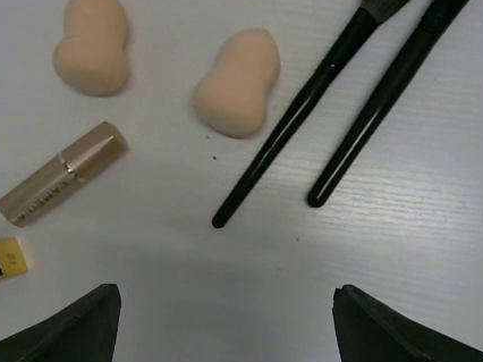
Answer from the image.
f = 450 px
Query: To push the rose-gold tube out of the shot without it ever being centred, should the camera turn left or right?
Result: right
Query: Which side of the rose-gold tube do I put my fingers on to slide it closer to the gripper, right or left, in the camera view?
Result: left
